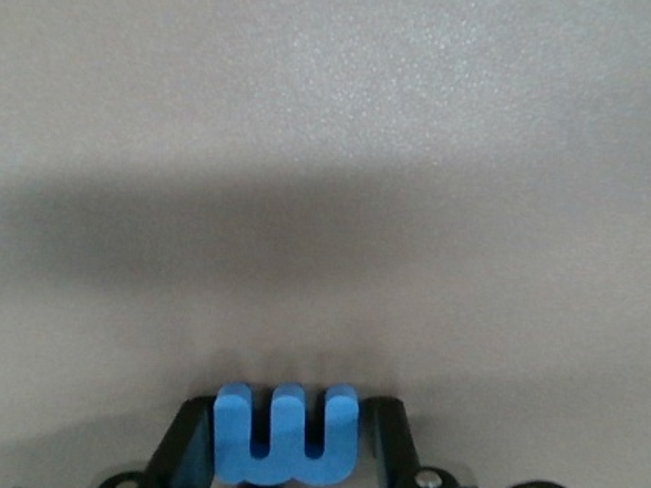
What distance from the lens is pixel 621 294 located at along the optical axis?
15.1 cm

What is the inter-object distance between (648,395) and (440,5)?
0.375 feet

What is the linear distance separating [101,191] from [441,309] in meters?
0.09

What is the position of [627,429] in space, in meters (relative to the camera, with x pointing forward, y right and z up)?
(0.157, 0.080, -0.049)

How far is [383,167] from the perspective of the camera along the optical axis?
14.5cm

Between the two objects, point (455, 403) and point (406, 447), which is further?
point (455, 403)

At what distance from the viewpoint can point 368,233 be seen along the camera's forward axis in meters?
0.15

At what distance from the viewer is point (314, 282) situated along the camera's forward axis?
0.15m

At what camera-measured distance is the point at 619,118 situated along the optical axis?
0.472ft

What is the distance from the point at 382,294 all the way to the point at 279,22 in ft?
0.23

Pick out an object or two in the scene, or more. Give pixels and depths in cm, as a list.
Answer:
- blue letter (288, 436): 14.8 cm

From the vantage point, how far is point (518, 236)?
0.486 ft

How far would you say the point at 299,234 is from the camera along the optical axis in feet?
0.48

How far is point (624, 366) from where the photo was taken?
0.15 m

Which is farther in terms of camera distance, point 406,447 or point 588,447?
point 588,447

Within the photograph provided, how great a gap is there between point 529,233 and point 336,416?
0.07 metres

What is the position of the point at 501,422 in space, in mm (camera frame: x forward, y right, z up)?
(156, 46, -47)
